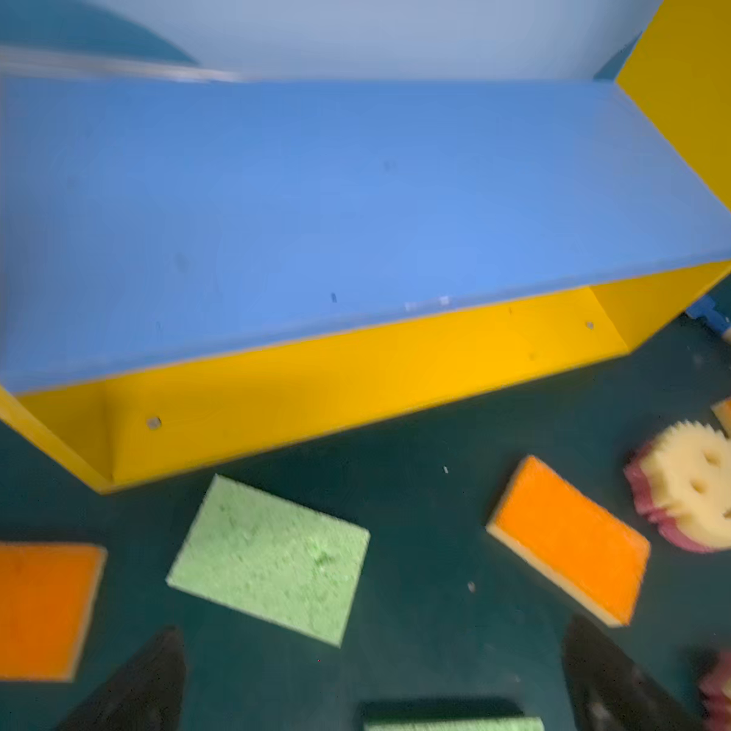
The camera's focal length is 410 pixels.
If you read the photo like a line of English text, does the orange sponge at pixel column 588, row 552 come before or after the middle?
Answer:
After
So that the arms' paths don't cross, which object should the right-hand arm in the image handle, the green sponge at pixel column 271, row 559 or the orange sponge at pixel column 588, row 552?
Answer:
The orange sponge
